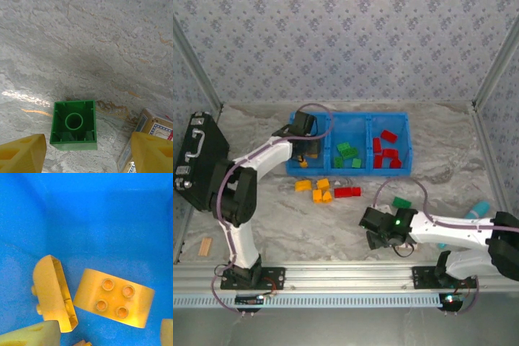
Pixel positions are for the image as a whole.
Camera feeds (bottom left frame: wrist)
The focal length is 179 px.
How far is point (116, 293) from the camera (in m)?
0.14
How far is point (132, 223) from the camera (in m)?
0.18
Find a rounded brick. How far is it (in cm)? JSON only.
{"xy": [114, 303], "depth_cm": 13.5}
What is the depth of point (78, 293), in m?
0.14
